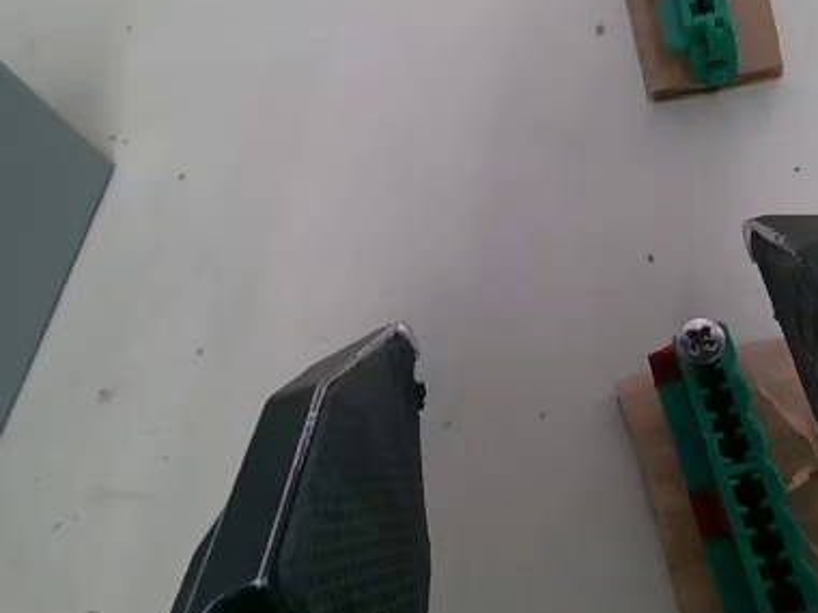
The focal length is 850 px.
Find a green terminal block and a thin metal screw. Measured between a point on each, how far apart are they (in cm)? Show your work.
Green terminal block: pixel (763, 573), depth ≈ 10.0 cm
Thin metal screw: pixel (700, 340), depth ≈ 11.7 cm
Offset across the image ≈ 2.6 cm
Depth offset = 11.7 - 10.0 = 1.7 cm
Total distance = √(offset across the image² + depth offset²) = √(2.6² + 1.7²) = 3.1 cm
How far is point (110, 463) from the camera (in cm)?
13.7
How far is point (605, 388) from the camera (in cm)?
12.3
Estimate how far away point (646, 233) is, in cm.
13.6
